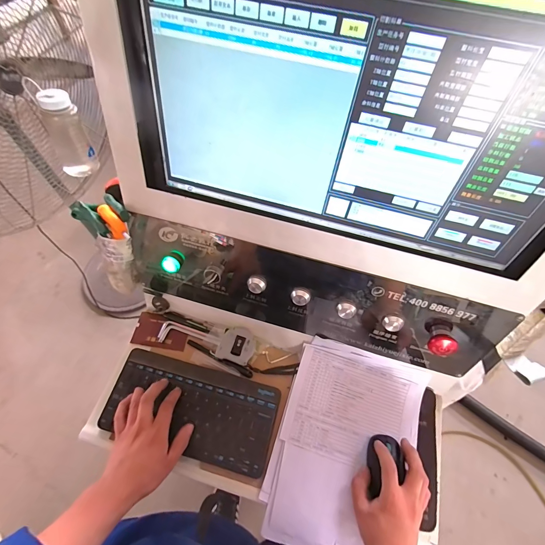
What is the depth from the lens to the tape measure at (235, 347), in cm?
55.2
